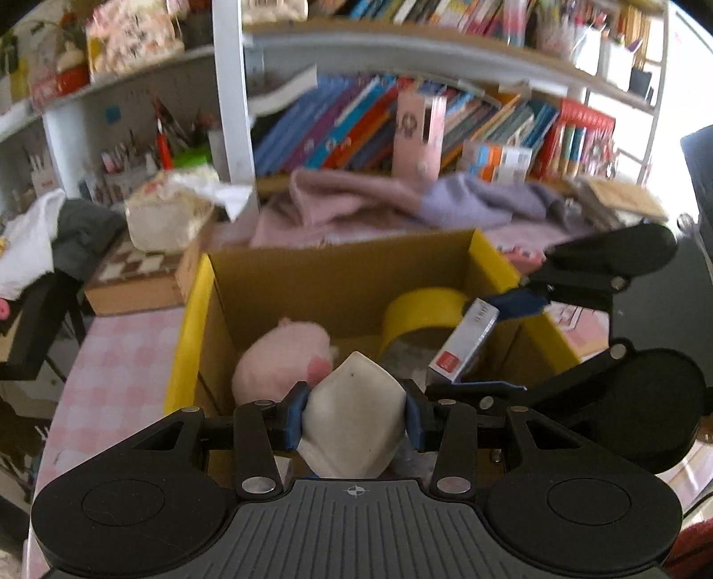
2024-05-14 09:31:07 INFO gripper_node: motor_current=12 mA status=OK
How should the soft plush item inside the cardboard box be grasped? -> Gently, around its body.
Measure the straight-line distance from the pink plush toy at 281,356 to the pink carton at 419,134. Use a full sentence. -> Going straight from the pink plush toy at 281,356 to the pink carton at 419,134 covers 0.434 m.
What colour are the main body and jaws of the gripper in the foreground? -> Mostly black.
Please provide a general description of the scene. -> A robotic gripper is positioned over an open cardboard box that holds several items, and the box stands on a table with a checked covering. Behind it are shelves filled with books, art supplies and assorted household objects. A second dark mechanical arm reaches in from the right, holding a small packet.
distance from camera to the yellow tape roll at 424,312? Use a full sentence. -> The distance from the camera to the yellow tape roll at 424,312 is 0.254 m.
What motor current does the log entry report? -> The log entry reports a motor current of 12 mA.
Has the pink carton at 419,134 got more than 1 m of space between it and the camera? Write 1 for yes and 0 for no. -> 0
